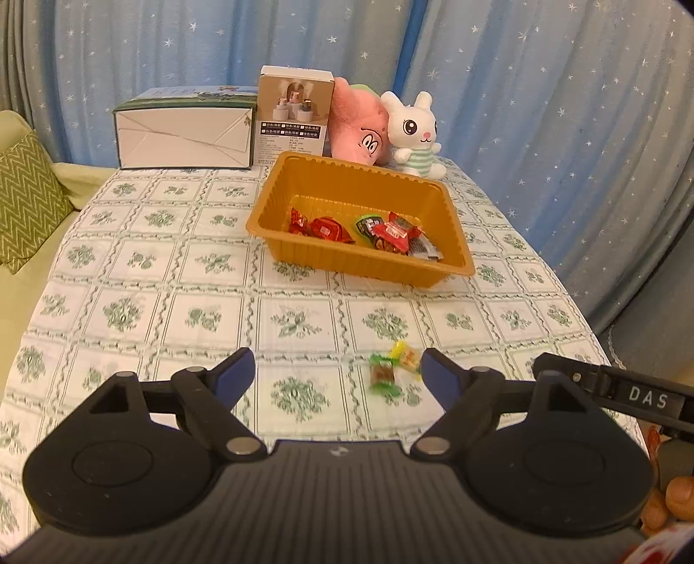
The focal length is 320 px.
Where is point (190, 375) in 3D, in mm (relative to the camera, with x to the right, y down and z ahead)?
(-45, 31, 89)

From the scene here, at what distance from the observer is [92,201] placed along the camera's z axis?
0.419 metres

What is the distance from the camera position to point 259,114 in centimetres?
51.0

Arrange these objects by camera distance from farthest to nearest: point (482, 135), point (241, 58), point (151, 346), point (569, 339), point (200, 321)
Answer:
point (482, 135), point (241, 58), point (569, 339), point (200, 321), point (151, 346)

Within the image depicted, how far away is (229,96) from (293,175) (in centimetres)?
22.7

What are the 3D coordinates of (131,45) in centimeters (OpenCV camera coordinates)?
(-62.0, -68.5, 63.1)

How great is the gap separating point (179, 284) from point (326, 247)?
177 mm

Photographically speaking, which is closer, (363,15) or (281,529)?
(281,529)

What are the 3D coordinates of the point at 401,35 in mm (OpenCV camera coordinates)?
(143, -545, 583)

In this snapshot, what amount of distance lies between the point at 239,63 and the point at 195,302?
0.738 metres

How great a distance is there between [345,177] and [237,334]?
29.7 centimetres

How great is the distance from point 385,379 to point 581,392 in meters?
0.235

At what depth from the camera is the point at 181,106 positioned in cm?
45.3

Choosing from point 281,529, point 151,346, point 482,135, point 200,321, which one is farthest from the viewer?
point 482,135

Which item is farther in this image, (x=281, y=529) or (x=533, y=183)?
(x=533, y=183)

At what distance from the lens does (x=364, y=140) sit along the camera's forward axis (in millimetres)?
574

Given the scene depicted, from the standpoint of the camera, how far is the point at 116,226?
1.257ft

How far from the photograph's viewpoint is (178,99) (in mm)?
476

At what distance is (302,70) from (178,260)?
0.405 m

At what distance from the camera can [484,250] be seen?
19.65 inches

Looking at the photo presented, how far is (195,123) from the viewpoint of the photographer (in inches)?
18.83

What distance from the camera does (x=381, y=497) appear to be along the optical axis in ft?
0.151

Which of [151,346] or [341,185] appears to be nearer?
[151,346]
